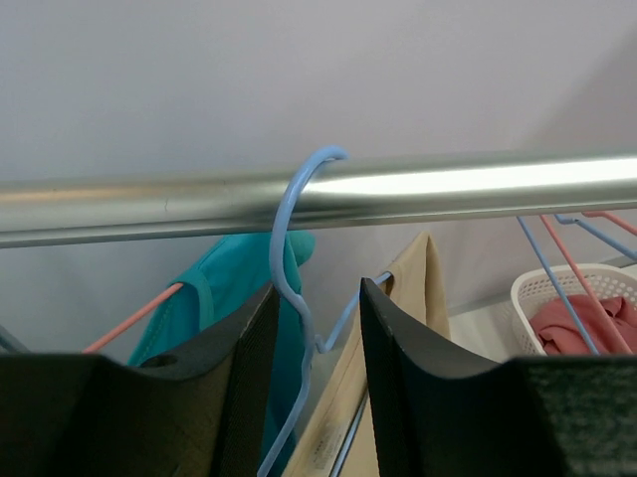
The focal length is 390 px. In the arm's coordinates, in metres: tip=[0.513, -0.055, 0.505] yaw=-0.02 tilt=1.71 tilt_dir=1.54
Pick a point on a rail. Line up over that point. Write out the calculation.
Rail: pixel (478, 183)
Where the gripper would land: (317, 287)
Gap right in the picture ≈ 0.050 m
Gap up in the picture ≈ -0.004 m
Picture right, in the arm's axes = (cos(yaw), sin(yaw)) = (cos(-0.02), sin(-0.02)) = (1.000, -0.020)
Picture up, in the arm's axes = (-sin(yaw), cos(yaw)) = (0.020, 1.000)
Move = gap right * picture right + gap up * picture up = 0.050 * (1.000, -0.020) + (-0.004) * (0.020, 1.000) = (0.050, -0.005) m
Goal = tip + move = (0.513, -0.055) + (0.050, -0.005) = (0.563, -0.060) m
Length of the move = sqrt(0.050^2 + (-0.005)^2) = 0.050 m
Lined up before moving (within 0.02 m)? 0.050 >= 0.02, so no
